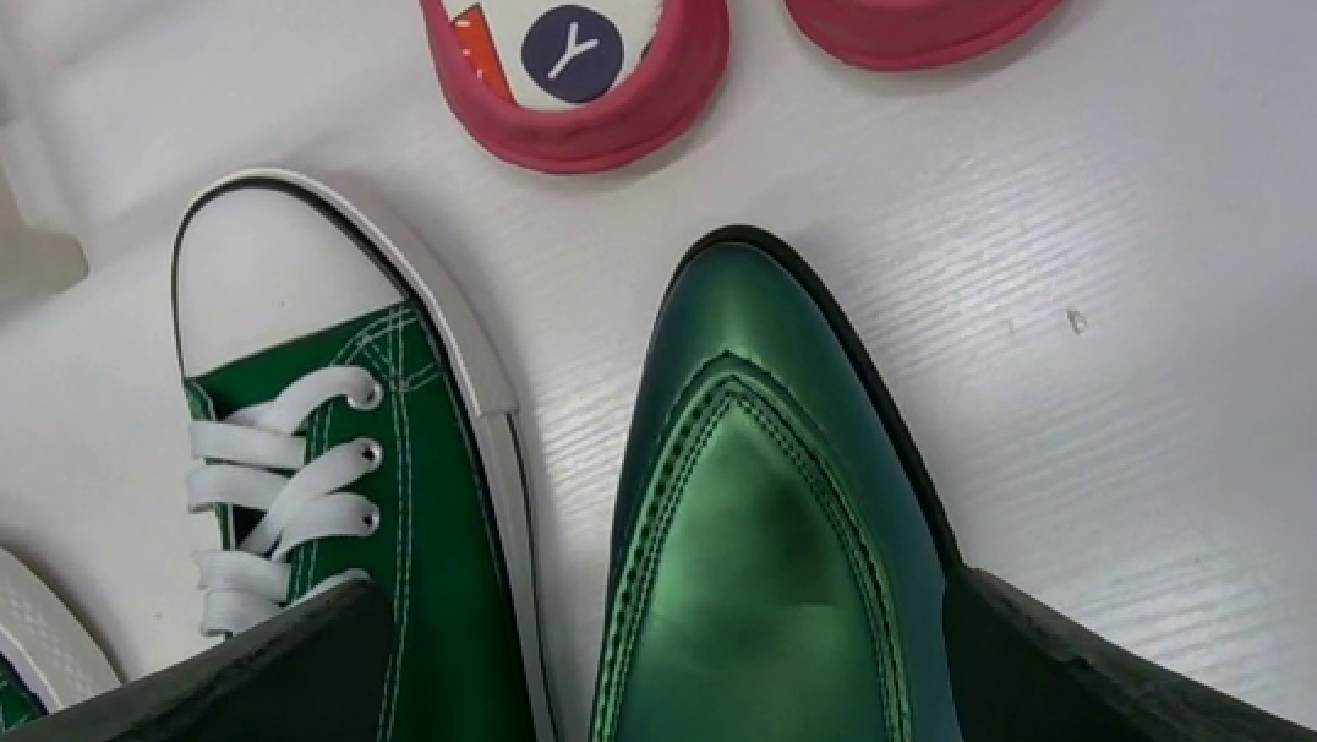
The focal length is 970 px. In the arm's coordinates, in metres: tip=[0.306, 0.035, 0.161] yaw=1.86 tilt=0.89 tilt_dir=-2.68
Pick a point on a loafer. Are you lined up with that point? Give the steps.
Loafer: pixel (769, 662)
Spot straight below the gripper: (751, 551)
Gap right in the picture ≈ 0.005 m
Gap up in the picture ≈ -0.025 m
Picture right, in the arm's axes = (cos(yaw), sin(yaw)) = (cos(1.86), sin(1.86)) = (-0.285, 0.958)
Picture up, in the arm's axes = (-sin(yaw), cos(yaw)) = (-0.958, -0.285)
Move = gap right × picture right + gap up × picture up = 0.005 × (-0.285, 0.958) + (-0.025) × (-0.958, -0.285) = (0.023, 0.012) m
Target = tip + move = (0.306, 0.035) + (0.023, 0.012) = (0.329, 0.047) m
Distance to move = √(0.023² + 0.012²) = 0.026 m
Lined up (within 0.02 m)? 0.026 ≥ 0.02, so no
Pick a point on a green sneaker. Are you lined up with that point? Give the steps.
Green sneaker: pixel (454, 637)
Spot straight below the gripper: (751, 551)
Gap right in the picture ≈ -0.085 m
Gap up in the picture ≈ -0.025 m
Picture right, in the arm's axes = (cos(yaw), sin(yaw)) = (cos(1.86), sin(1.86)) = (-0.285, 0.958)
Picture up, in the arm's axes = (-sin(yaw), cos(yaw)) = (-0.958, -0.285)
Move = gap right × picture right + gap up × picture up = -0.085 × (-0.285, 0.958) + (-0.025) × (-0.958, -0.285) = (0.048, -0.074) m
Target = tip + move = (0.306, 0.035) + (0.048, -0.074) = (0.354, -0.039) m
Distance to move = √(0.048² + (-0.074)²) = 0.088 m
Lined up (within 0.02 m)? 0.088 ≥ 0.02, so no
